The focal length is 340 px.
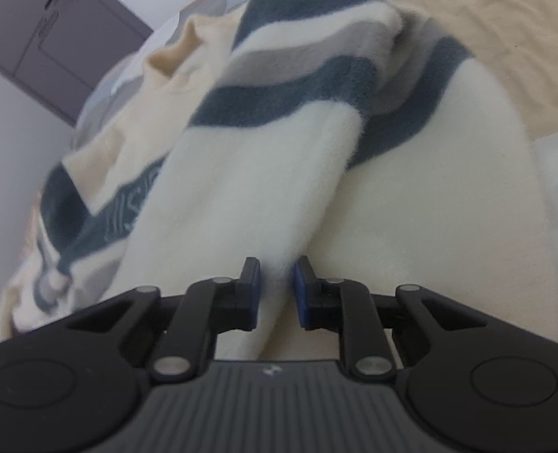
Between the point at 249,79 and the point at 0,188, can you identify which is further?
the point at 0,188

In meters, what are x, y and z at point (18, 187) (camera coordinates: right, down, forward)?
(-1.412, -0.161, 1.480)

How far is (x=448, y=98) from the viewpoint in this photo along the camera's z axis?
17.0 cm

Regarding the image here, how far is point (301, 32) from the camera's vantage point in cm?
22.8

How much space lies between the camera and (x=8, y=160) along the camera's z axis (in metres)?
1.437

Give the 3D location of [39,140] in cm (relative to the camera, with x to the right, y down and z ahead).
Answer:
(-138.9, -45.0, 160.4)

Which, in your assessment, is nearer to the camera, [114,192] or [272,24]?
[272,24]

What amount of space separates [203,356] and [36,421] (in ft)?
0.116

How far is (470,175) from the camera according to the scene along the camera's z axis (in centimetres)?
14.9

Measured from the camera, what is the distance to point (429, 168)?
0.543 ft

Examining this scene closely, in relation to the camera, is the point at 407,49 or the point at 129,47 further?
the point at 129,47

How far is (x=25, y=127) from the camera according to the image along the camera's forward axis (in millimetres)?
1529

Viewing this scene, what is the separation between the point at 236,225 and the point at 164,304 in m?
0.078

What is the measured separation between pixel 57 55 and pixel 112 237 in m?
1.554

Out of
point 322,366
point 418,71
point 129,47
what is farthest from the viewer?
point 129,47

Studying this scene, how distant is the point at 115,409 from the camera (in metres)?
0.046

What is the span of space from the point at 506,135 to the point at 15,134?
2.129m

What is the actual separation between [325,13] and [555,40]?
176 millimetres

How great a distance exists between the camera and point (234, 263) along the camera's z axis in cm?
15.5

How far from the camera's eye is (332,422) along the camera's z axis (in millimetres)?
47

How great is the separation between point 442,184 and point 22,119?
2.138m

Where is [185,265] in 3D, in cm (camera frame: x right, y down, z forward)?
(-4.6, 2.0, 16.6)

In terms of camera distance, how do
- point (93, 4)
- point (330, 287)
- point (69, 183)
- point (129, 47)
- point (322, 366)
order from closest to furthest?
point (322, 366)
point (330, 287)
point (69, 183)
point (93, 4)
point (129, 47)
